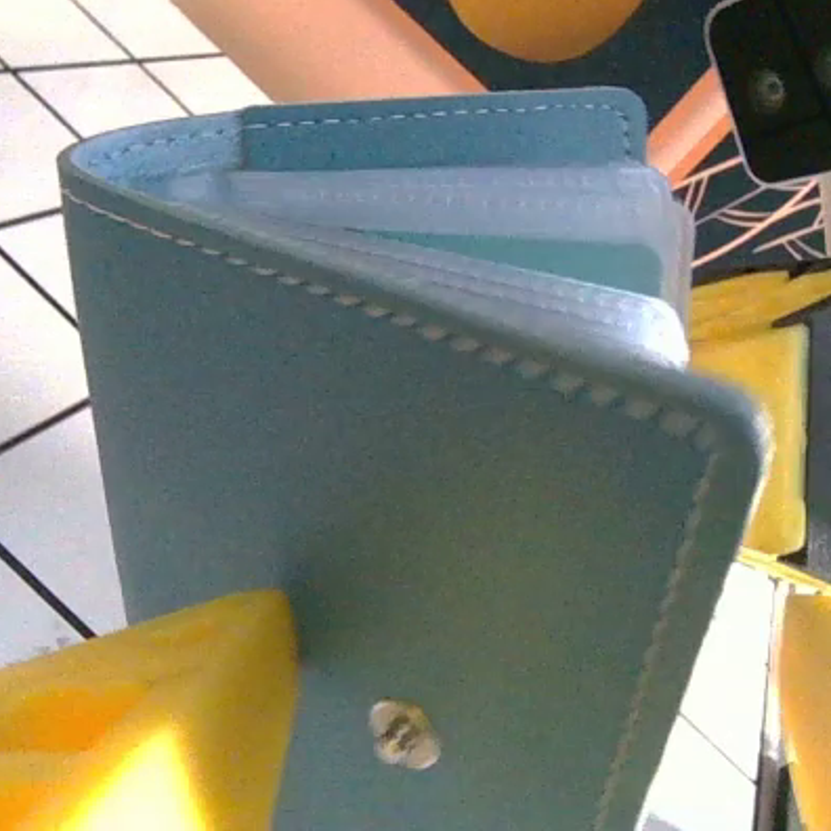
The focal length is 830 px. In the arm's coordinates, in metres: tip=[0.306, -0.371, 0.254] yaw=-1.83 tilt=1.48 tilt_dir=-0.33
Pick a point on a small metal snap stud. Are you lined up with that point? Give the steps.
Small metal snap stud: at (403, 727)
Going straight down, the gripper lands: below the image
Offset right in the image ≈ -0.010 m
Offset up in the image ≈ -0.010 m (measured parallel to the ground, though from here the point appears above the landing spot)
Image right, in the arm's axes = (cos(yaw), sin(yaw)) = (cos(-1.83), sin(-1.83)) = (-0.256, -0.967)
Image up, in the arm's axes = (-sin(yaw), cos(yaw)) = (0.967, -0.256)
Move = offset right × image right + offset up × image up = -0.010 × (-0.256, -0.967) + (-0.010) × (0.967, -0.256) = (-0.007, 0.012) m
Goal = tip + move = (0.306, -0.371) + (-0.007, 0.012) = (0.299, -0.359) m
Length of the move = √((-0.007)² + 0.012²) = 0.014 m
Lined up (within 0.02 m)? 0.014 < 0.02, so yes
